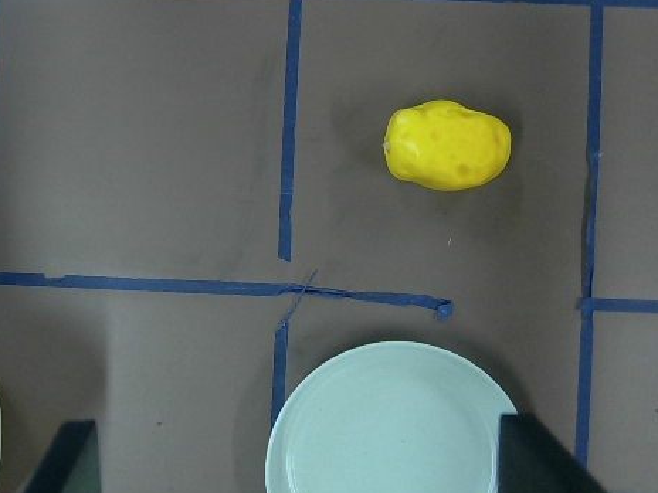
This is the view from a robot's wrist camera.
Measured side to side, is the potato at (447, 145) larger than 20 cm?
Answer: No
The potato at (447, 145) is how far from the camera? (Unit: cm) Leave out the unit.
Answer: 46.0
